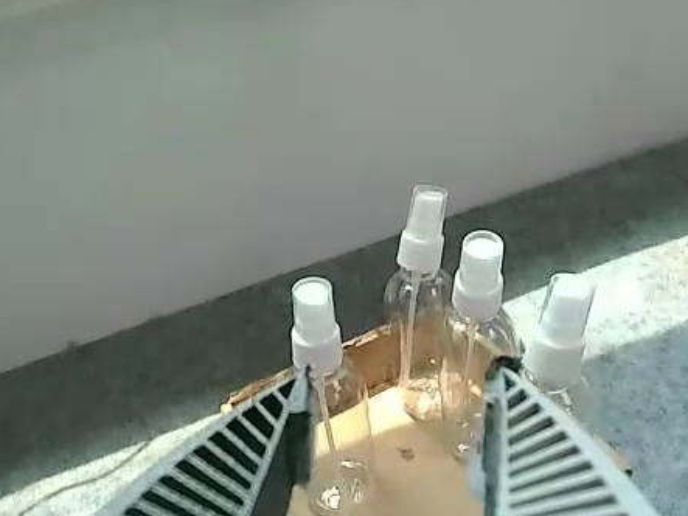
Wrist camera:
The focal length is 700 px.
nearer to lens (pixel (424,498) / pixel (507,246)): Pixel (424,498)
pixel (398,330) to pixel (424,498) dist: 3.6 inches
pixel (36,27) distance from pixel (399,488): 12.9 inches
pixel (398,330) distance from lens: 15.3 inches
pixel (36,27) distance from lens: 15.7 inches
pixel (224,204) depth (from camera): 19.8 inches
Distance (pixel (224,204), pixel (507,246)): 8.6 inches
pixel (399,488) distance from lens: 14.9 inches
